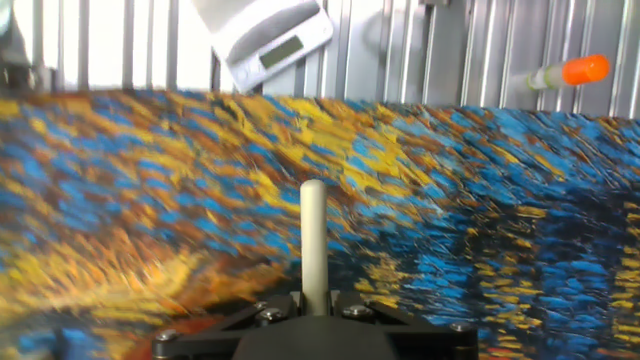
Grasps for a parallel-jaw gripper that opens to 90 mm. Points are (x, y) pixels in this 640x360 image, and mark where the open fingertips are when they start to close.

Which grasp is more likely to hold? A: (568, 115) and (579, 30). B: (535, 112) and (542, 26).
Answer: A

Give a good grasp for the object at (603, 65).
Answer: [[569, 46], [575, 98]]

